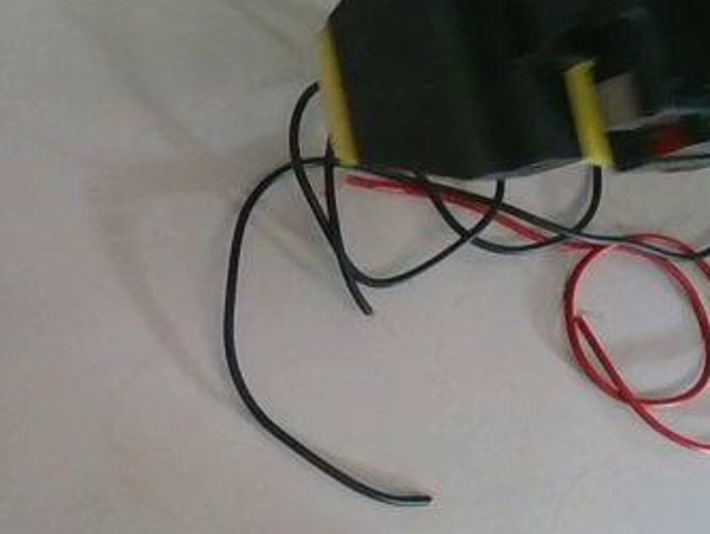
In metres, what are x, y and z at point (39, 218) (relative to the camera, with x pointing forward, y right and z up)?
(0.247, -0.096, 0.015)

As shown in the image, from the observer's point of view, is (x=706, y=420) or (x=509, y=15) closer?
(x=509, y=15)

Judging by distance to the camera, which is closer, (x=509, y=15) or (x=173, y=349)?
(x=509, y=15)

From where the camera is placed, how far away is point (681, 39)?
0.540 feet

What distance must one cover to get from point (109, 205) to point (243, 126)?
0.180ft

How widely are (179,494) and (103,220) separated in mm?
87

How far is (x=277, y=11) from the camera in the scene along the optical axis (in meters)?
0.30

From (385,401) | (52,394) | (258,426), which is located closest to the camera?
(52,394)

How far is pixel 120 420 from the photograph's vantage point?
0.806 ft

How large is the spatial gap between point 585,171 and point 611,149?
0.17 metres

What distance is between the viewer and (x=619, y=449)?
0.32 m

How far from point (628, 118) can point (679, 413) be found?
0.698 ft

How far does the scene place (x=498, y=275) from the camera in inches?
12.42

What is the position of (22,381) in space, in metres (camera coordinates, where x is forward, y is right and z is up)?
(0.236, -0.097, -0.034)

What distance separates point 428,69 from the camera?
0.18 meters

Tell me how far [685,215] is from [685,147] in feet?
0.66

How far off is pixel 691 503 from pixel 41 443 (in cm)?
24.3

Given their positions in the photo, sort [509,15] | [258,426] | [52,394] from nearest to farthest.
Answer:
1. [509,15]
2. [52,394]
3. [258,426]

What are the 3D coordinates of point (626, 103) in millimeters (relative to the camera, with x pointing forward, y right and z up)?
(158, 49, 30)

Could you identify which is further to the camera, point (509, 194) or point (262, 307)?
point (509, 194)

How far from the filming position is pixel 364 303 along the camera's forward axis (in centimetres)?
28.7

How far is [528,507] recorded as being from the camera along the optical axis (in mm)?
301

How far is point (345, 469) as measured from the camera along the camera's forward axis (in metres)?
0.27
